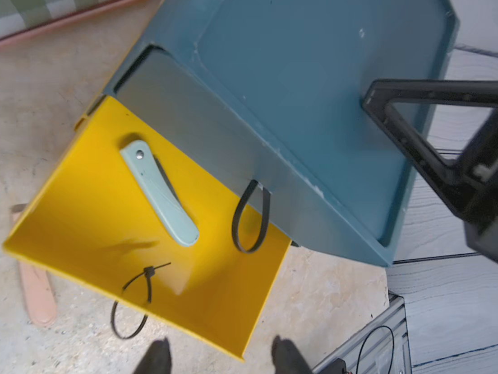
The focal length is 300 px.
fingertip distance (the yellow drawer at column 71, row 231) (meters) = 0.17
